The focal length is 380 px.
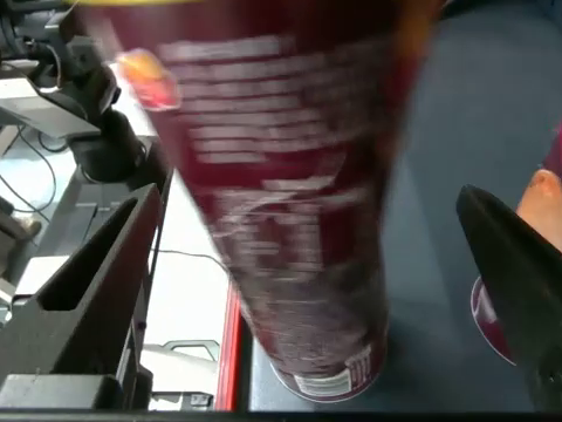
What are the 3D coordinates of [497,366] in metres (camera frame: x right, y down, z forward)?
(0.102, 0.074, 0.183)

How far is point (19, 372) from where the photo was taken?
0.064 m

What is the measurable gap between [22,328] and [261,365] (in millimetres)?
173

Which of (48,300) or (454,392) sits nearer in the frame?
(48,300)

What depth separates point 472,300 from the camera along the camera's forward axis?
202 mm

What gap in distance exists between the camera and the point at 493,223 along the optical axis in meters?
0.101

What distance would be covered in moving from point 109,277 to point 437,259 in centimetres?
18.3

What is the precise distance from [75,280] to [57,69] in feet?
1.210

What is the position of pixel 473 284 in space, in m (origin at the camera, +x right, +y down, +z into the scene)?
(0.103, 0.039, 0.207)

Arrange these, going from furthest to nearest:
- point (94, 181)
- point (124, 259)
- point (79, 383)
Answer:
point (94, 181), point (124, 259), point (79, 383)

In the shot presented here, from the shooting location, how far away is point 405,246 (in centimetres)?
22.5

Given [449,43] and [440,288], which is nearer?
[440,288]

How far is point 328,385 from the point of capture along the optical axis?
16.7 cm

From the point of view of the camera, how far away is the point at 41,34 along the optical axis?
372mm

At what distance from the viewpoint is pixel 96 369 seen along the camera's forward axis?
0.262 feet

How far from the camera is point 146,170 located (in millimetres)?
538

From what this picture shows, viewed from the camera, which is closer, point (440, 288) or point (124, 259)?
point (124, 259)

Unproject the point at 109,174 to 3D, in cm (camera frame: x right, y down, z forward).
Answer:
(-23.3, -5.0, 52.0)

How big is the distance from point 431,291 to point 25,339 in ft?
0.623

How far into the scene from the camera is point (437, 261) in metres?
0.217

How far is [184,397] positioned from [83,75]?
2.497 ft

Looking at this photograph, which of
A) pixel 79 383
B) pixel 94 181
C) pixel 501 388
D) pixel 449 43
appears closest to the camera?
pixel 79 383

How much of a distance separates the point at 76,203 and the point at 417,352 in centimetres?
48.6
